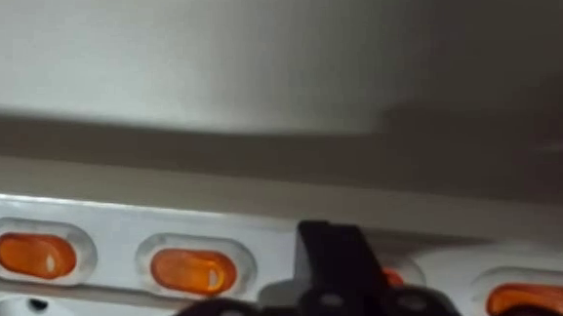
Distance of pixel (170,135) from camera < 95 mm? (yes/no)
no
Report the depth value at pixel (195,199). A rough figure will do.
around 188 mm
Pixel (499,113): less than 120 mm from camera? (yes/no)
no
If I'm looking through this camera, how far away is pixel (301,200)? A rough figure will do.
around 195 mm
